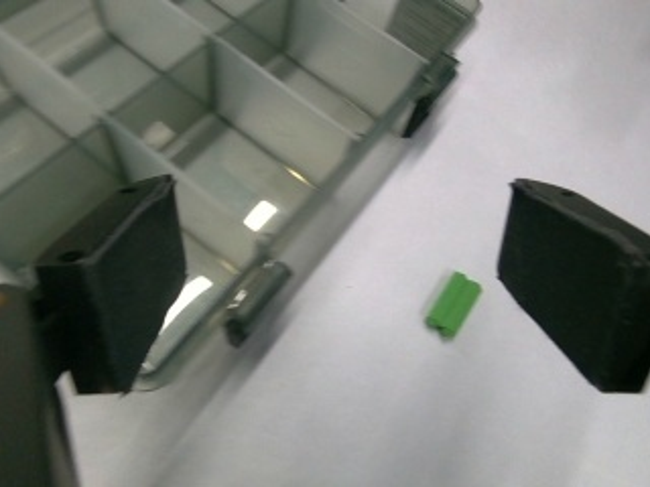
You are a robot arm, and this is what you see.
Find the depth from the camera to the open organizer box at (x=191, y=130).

7.1 inches.

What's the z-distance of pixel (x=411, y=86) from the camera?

6.4 inches.

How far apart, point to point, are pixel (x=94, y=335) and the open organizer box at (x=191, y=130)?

5.0 inches.

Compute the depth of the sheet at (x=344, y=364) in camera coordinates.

6.2 inches.

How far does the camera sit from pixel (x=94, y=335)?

2.7 inches.

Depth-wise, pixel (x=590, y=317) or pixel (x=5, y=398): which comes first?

Pixel (x=5, y=398).

